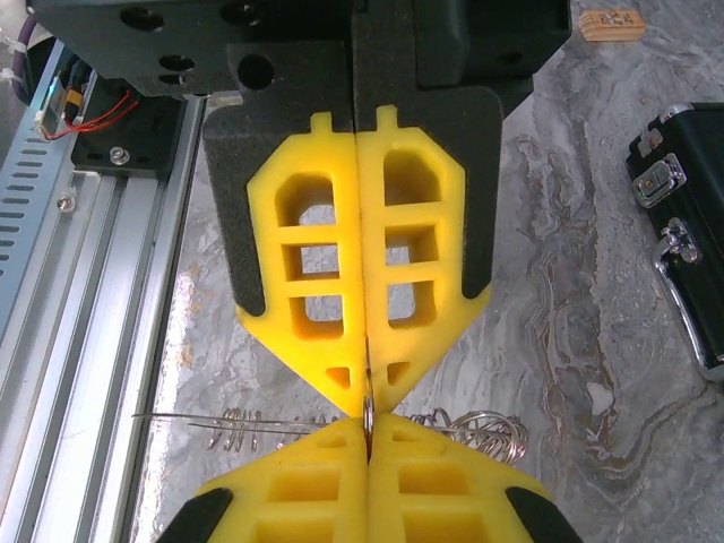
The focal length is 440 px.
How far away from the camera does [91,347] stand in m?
0.278

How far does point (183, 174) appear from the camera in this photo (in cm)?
33.7

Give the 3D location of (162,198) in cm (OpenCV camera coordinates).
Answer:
(-15.0, -5.5, 32.7)

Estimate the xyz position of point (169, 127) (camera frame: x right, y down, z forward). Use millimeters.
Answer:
(-151, -113, 341)

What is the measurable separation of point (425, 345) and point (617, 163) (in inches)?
14.94

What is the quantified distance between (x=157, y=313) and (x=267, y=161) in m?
0.249

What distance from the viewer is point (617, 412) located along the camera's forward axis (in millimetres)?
297

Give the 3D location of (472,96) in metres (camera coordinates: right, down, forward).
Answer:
(0.019, -0.031, 0.078)

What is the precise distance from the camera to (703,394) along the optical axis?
30.9cm

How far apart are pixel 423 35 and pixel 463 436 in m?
0.255

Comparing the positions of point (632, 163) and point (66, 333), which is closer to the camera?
point (66, 333)

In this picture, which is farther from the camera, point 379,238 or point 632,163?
point 632,163

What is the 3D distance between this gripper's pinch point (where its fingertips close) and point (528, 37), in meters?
0.093

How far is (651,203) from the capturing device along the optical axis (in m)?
0.343

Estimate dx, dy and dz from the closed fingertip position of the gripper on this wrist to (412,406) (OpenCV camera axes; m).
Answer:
(0.030, 0.051, 0.191)

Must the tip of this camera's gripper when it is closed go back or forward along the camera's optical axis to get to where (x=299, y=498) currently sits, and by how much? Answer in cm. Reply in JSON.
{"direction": "back", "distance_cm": 2.1}

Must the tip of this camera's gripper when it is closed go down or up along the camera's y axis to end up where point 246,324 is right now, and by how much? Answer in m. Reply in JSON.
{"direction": "up", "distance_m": 0.025}

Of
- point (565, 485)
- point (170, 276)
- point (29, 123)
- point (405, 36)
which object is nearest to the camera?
point (405, 36)

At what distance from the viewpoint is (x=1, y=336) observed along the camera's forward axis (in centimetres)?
27.4

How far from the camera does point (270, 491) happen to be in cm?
6.7

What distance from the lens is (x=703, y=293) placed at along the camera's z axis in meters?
0.311

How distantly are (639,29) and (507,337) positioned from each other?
1.237ft

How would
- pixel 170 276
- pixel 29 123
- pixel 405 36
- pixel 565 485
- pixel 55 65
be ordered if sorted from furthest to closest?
pixel 55 65 > pixel 29 123 > pixel 170 276 > pixel 565 485 > pixel 405 36

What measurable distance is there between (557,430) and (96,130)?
394 mm

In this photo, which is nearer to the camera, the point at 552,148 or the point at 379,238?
the point at 379,238

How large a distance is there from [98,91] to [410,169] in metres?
0.366

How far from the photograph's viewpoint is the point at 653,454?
288mm
